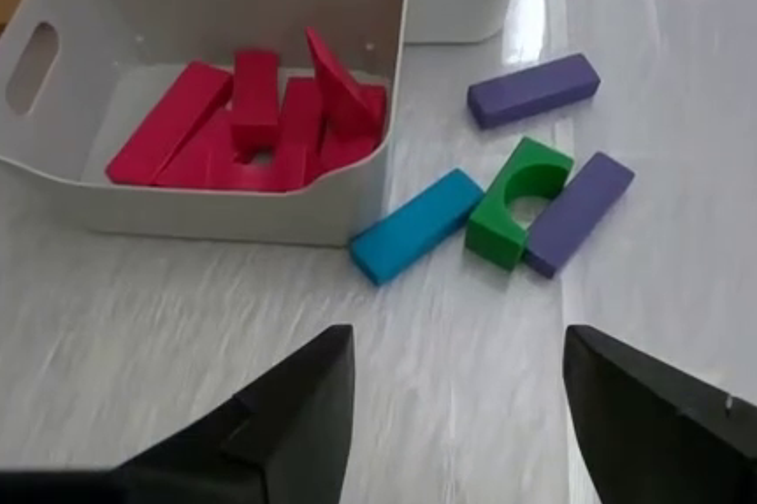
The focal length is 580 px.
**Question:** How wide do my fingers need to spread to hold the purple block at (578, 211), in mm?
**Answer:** Just about 25 millimetres.

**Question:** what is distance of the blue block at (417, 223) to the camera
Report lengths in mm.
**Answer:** Approximately 298 millimetres.

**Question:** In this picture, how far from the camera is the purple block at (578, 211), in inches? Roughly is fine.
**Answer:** Roughly 12 inches from the viewpoint.

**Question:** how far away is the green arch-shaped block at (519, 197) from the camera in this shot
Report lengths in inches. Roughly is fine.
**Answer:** Looks like 13 inches.

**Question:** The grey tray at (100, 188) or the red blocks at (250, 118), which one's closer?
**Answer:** I'd say the grey tray.

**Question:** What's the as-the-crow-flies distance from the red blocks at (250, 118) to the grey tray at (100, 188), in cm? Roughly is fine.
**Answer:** About 9 centimetres, straight-line.

